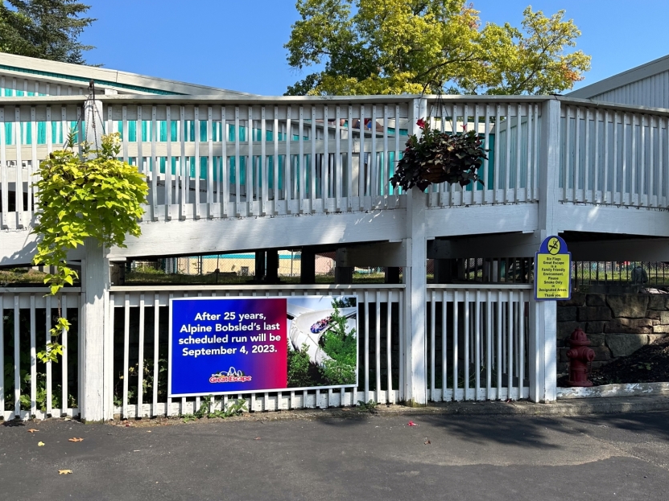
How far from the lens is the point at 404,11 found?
21.9 meters

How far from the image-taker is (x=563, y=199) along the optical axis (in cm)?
705

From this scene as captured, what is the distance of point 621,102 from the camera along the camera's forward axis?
871 centimetres

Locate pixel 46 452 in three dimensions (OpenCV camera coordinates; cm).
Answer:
(-235, 165, 501)

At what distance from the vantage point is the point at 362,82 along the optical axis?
19.9m

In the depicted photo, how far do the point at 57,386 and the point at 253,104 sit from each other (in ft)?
11.4

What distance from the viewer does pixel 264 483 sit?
4.48 m

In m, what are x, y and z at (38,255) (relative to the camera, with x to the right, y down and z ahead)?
(-2.65, 0.04, 5.54)

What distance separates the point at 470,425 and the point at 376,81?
51.5 ft

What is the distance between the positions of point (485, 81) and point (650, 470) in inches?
762

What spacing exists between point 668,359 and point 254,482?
6.67 meters

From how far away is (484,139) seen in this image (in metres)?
6.74

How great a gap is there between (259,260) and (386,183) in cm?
540

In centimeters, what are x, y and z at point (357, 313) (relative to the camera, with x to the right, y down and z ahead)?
(25, 66, 653)

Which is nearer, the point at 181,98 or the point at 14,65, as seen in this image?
the point at 181,98

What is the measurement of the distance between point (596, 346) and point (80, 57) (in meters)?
35.7

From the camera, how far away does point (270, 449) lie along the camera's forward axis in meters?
5.23

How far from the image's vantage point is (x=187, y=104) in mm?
6191

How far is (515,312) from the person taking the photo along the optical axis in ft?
23.0

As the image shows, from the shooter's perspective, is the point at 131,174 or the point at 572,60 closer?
the point at 131,174

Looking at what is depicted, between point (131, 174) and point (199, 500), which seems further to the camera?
point (131, 174)

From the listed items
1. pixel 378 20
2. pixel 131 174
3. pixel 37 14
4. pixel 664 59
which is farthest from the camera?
pixel 37 14

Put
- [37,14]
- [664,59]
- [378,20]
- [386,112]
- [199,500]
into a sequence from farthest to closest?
[37,14], [378,20], [664,59], [386,112], [199,500]
